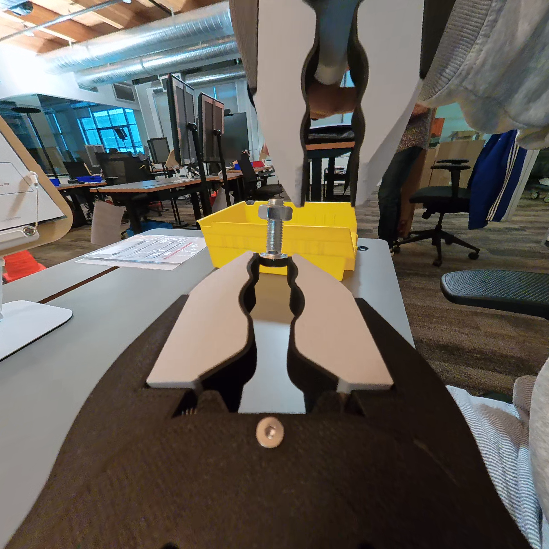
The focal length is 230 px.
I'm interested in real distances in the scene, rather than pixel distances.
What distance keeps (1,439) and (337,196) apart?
2.774 metres

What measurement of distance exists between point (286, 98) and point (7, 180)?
39.4cm

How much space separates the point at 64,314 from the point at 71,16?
19.113 feet

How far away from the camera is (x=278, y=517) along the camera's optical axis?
0.040 m

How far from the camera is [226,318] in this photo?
84 millimetres

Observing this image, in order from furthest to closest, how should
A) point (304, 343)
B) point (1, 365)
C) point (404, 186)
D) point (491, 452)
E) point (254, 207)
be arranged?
point (404, 186)
point (254, 207)
point (1, 365)
point (491, 452)
point (304, 343)

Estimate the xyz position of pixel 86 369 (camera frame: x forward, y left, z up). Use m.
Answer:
(0.271, 0.218, -0.110)

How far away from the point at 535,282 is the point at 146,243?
0.815 meters

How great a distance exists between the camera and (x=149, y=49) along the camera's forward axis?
14.327 feet

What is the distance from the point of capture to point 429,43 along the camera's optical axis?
0.096 meters

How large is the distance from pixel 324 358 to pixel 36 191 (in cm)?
44.5

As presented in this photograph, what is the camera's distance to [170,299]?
0.398 m

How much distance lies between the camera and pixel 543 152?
12.253ft

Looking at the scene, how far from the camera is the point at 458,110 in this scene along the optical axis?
14.121 ft

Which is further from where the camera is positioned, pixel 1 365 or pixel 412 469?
pixel 1 365

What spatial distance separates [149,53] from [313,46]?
7064mm

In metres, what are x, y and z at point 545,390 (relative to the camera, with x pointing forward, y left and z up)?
(0.180, -0.208, -0.089)

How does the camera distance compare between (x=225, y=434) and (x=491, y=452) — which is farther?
(x=491, y=452)

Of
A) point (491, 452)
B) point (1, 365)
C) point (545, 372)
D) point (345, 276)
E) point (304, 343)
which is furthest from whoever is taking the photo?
point (345, 276)

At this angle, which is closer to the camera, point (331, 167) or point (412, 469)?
point (412, 469)

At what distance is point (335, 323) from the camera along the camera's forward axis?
0.269 feet

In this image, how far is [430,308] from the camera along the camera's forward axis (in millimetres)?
1527

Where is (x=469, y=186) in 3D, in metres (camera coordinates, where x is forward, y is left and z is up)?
(2.039, -1.697, 0.770)
